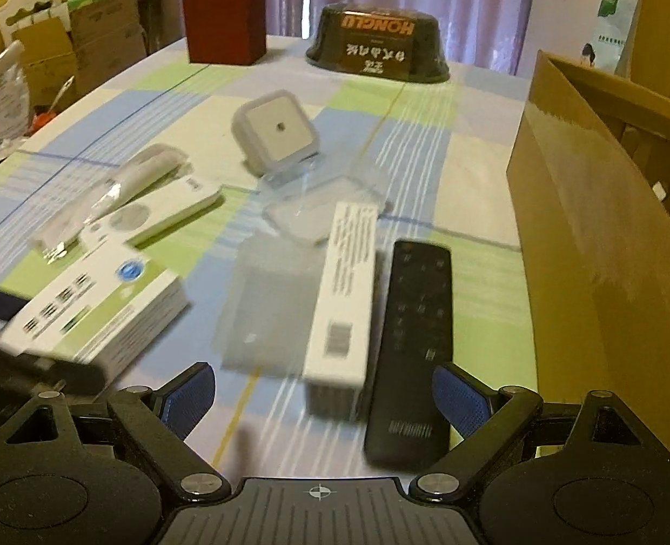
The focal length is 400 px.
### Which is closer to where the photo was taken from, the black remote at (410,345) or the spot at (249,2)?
The black remote at (410,345).

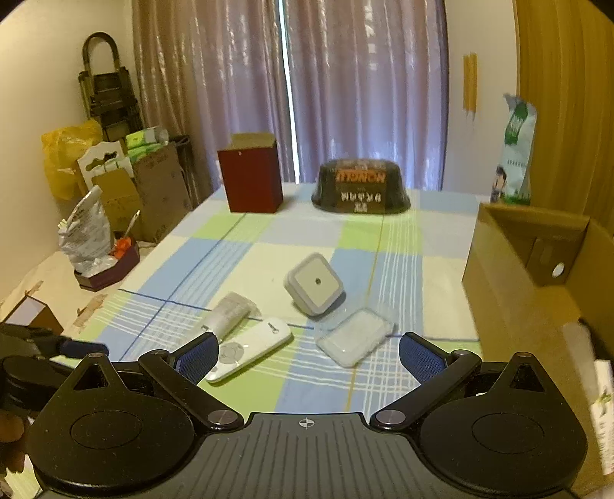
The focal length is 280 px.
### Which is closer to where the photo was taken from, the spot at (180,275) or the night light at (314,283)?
The night light at (314,283).

